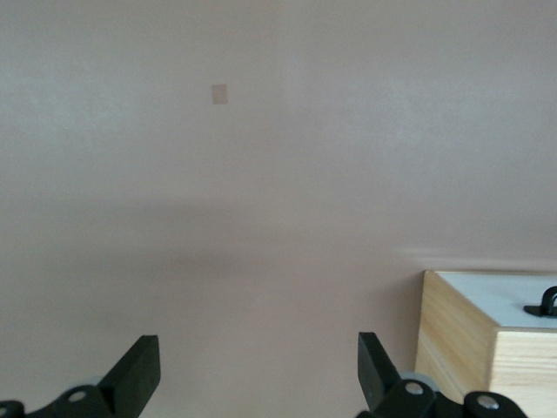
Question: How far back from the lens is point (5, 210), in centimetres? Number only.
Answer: 56.6

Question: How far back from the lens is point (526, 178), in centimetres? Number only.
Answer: 53.3

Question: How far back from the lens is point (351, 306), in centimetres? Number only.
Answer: 58.1

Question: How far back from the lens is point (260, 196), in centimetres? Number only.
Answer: 55.0

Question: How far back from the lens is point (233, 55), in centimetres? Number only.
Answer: 51.1

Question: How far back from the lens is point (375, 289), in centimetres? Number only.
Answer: 57.4

